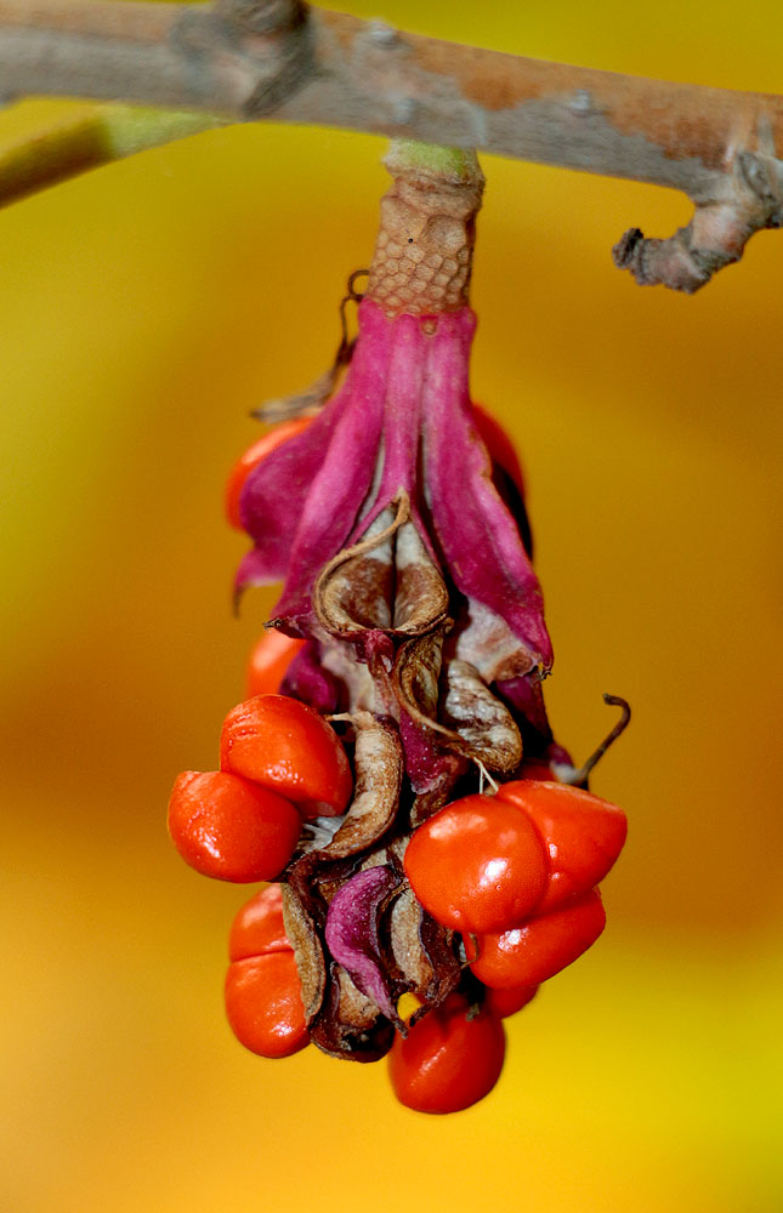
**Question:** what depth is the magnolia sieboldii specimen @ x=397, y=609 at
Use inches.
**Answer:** Its depth is about 4.1 inches.

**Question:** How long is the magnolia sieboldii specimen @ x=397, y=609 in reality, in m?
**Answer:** It's 0.052 meters long.

